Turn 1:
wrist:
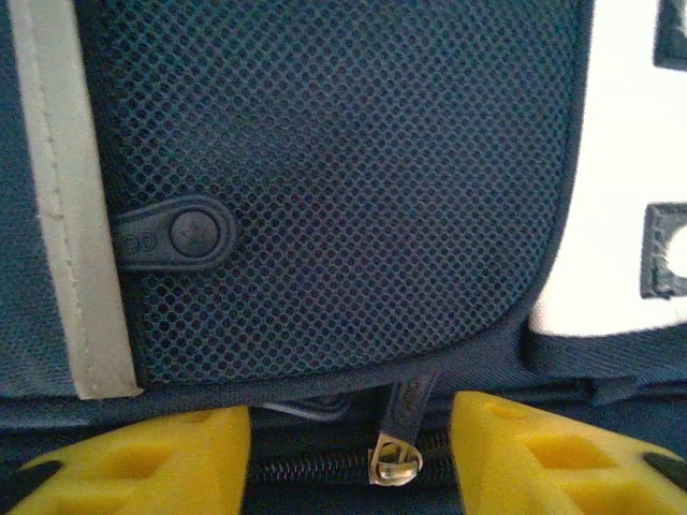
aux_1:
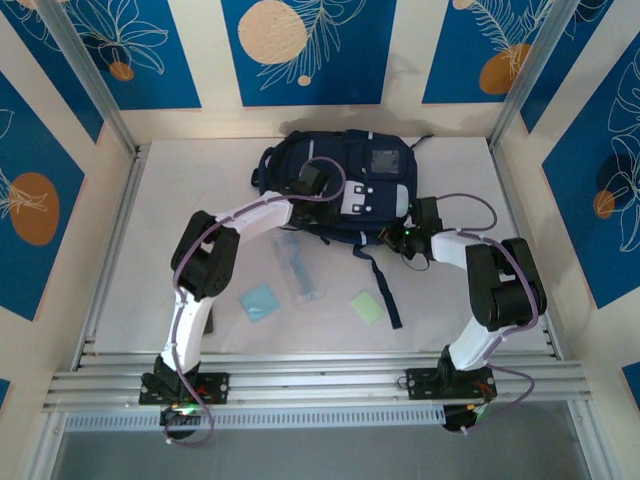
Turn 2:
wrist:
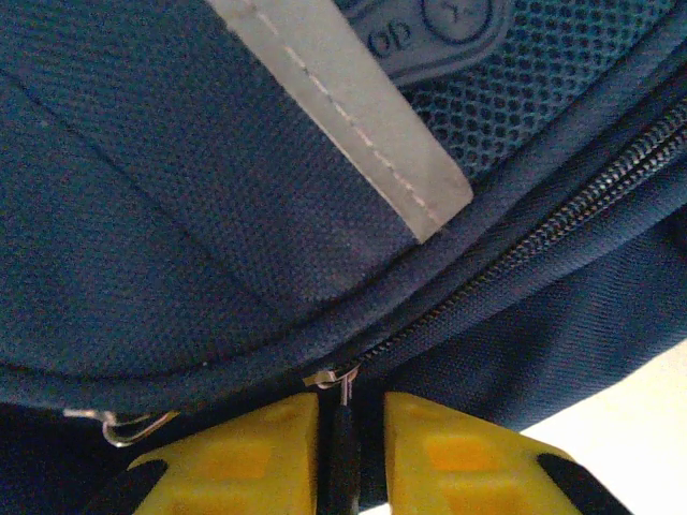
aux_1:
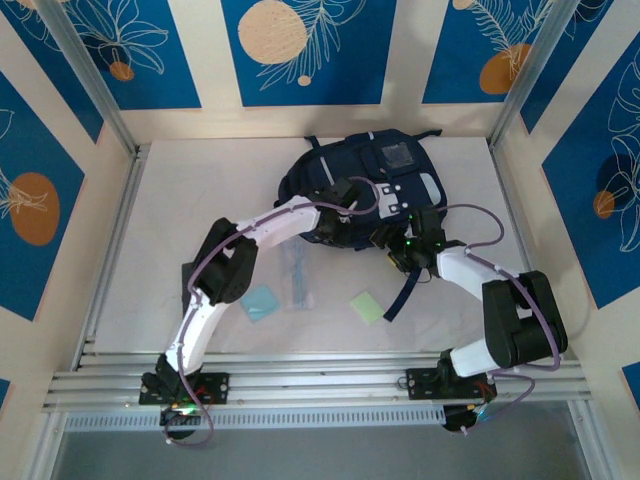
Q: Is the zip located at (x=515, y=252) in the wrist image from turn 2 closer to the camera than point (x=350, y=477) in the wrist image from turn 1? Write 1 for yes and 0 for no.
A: 1
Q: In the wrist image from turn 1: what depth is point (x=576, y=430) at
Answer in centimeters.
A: 7.1 centimeters
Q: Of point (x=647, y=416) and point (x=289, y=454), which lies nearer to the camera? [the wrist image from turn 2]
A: Point (x=289, y=454)
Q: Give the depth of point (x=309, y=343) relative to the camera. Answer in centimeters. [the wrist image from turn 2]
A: 6.5 centimeters
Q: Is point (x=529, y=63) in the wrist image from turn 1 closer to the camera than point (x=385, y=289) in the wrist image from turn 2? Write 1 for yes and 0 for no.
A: 0
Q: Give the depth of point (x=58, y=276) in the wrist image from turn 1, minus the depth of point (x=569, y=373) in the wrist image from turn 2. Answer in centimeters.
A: -2.2 centimeters
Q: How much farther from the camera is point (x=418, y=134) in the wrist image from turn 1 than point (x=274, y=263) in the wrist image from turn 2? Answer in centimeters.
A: 2.1 centimeters
